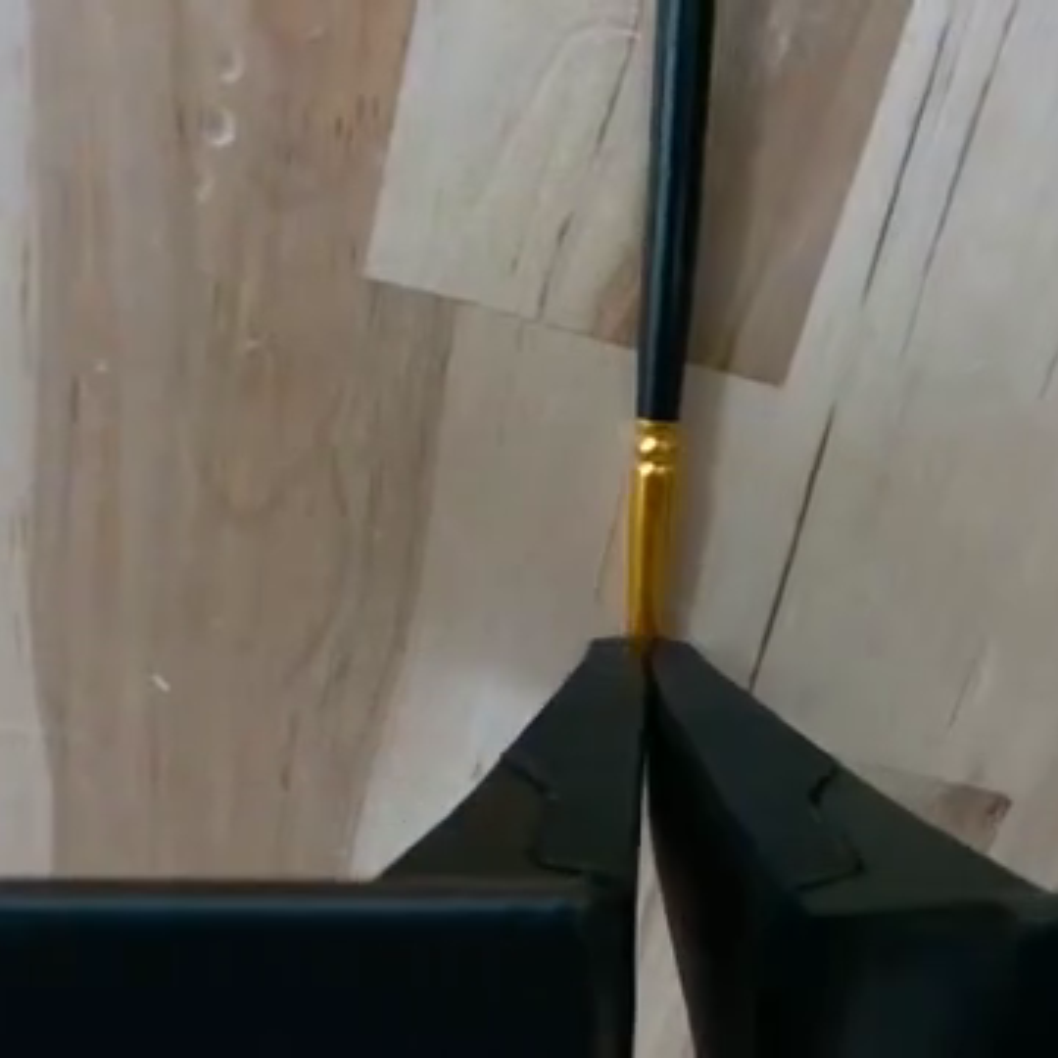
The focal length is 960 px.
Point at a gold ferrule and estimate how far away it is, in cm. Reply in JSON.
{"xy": [653, 451], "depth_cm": 9.3}
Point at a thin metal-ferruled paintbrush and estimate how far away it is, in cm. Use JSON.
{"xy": [668, 236], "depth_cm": 8.5}
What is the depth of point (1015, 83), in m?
0.08
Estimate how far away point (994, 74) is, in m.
0.08
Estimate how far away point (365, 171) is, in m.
0.09
